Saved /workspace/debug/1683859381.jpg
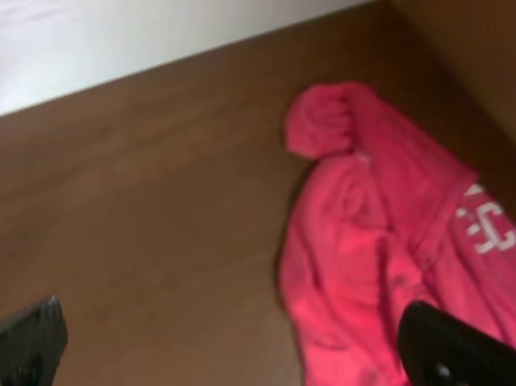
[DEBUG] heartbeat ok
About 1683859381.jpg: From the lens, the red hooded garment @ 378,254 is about 39.8 cm away.
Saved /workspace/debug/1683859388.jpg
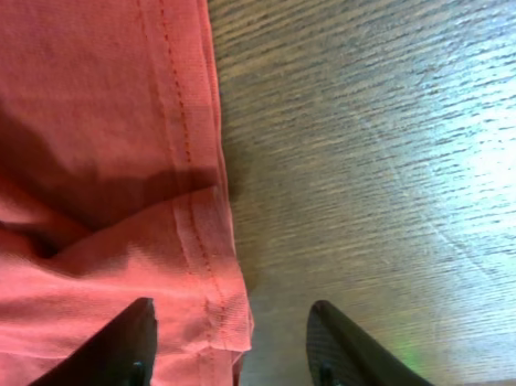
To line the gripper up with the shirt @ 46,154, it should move 6.2 cm to the left and 3.1 cm up.
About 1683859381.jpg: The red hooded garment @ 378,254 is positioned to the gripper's right.
